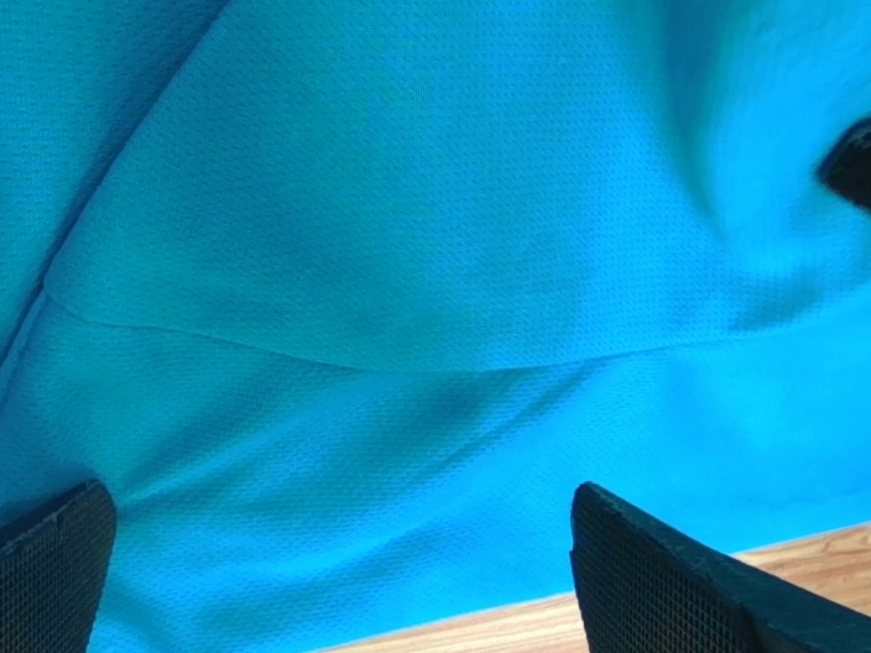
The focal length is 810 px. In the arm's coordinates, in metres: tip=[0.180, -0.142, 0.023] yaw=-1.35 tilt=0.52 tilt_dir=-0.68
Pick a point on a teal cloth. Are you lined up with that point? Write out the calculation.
Teal cloth: pixel (333, 238)
Where the gripper would land: (304, 449)
Offset right in the picture ≈ 0.005 m
Offset up in the picture ≈ 0.045 m
Picture right, in the arm's axes = (cos(yaw), sin(yaw)) = (cos(-1.35), sin(-1.35)) = (0.219, -0.976)
Picture up, in the arm's axes = (-sin(yaw), cos(yaw)) = (0.976, 0.219)
Move = offset right · picture right + offset up · picture up = 0.005 · (0.219, -0.976) + 0.045 · (0.976, 0.219) = (0.045, 0.005) m
New position = tip + move = (0.180, -0.142) + (0.045, 0.005) = (0.225, -0.137) m
Distance to move = √(0.045² + 0.005²) = 0.045 m
Lined up (within 0.02 m)? 0.045 ≥ 0.02, so no
